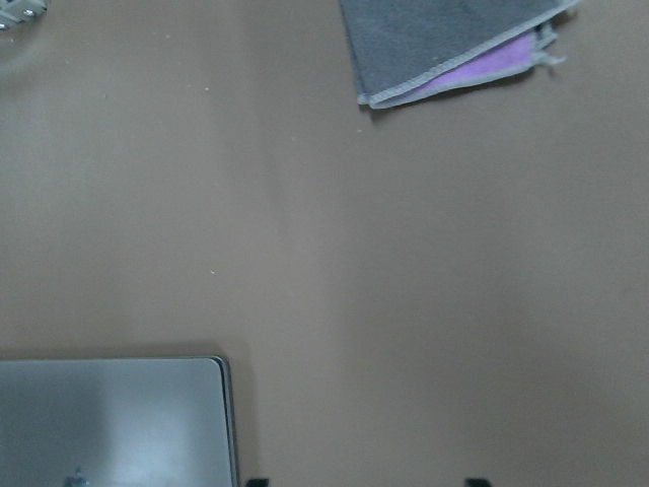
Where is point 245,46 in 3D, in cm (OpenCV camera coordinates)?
(-6.0, -14.6, 35.0)

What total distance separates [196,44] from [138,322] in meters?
0.228

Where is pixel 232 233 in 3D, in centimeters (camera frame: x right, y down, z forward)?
(-7.1, -0.6, 35.7)

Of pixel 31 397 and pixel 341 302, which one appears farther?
pixel 31 397

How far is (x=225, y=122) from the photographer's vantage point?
357mm

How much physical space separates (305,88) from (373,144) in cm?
6.6

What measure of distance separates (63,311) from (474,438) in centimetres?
35.2

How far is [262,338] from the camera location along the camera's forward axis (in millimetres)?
351

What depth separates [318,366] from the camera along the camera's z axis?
1.107ft

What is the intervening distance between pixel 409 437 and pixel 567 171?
20.0 cm

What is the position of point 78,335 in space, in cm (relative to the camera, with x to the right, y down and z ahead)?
(-21.6, 8.1, 40.9)

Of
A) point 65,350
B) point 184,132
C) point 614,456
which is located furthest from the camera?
point 65,350

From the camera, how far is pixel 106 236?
0.396 meters

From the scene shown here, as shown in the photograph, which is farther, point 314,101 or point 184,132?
point 184,132

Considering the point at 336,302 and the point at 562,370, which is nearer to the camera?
the point at 562,370

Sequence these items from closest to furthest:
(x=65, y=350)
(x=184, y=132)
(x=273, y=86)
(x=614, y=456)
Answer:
(x=614, y=456) → (x=273, y=86) → (x=184, y=132) → (x=65, y=350)

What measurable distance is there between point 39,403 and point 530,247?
1.403 ft

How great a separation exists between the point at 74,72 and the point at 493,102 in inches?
13.59

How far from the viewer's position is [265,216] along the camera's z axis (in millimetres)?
348

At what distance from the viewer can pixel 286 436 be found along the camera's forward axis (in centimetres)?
34.7

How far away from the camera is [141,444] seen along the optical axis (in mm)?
381

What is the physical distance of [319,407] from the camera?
0.338 m

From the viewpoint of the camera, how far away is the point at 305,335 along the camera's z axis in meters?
0.340
